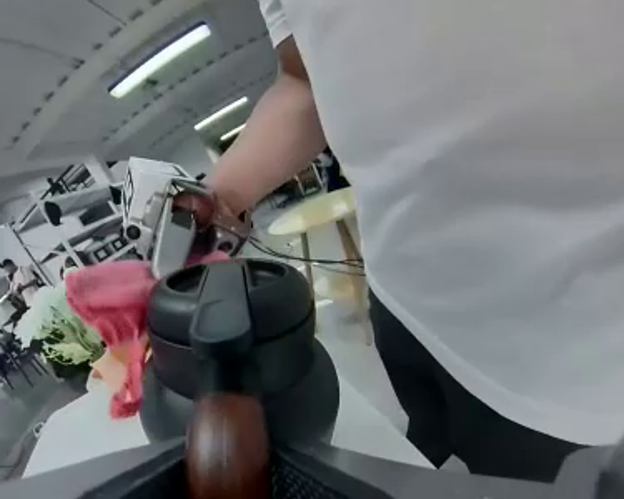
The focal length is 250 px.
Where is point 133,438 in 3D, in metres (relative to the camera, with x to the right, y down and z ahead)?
(-0.276, 0.306, 0.260)

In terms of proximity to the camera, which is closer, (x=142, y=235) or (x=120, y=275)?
(x=120, y=275)

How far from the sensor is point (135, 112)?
3342 millimetres

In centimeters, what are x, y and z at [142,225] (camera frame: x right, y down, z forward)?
(-18.2, -3.6, 23.8)

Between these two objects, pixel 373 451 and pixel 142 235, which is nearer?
pixel 373 451

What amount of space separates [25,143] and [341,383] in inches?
150.04

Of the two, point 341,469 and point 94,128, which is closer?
point 341,469

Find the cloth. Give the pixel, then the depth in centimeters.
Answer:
[110,313], 11.5 centimeters

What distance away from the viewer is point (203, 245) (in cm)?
26.5

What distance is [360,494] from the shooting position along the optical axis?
0.180 ft

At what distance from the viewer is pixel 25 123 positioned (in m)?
1.587

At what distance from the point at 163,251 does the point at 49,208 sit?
8.669 ft

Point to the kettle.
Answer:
(242, 350)

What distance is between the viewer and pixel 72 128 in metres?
2.370

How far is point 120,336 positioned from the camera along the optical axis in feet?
0.377

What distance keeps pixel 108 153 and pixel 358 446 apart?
220.42 inches

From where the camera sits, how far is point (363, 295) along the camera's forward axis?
4.615 feet

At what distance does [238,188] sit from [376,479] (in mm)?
338

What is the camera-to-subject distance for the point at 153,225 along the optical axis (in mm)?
239
